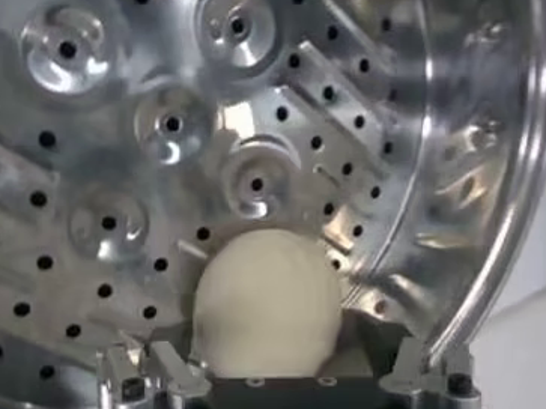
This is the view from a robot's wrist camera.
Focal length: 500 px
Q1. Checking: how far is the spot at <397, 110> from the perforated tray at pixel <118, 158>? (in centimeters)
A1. 15.0

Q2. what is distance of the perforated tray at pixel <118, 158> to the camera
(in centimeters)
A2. 21.1

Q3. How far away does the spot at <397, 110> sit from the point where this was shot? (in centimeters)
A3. 27.2

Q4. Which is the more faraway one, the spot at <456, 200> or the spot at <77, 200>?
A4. spot at <456, 200>

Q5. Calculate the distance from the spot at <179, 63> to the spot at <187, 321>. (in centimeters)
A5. 12.2

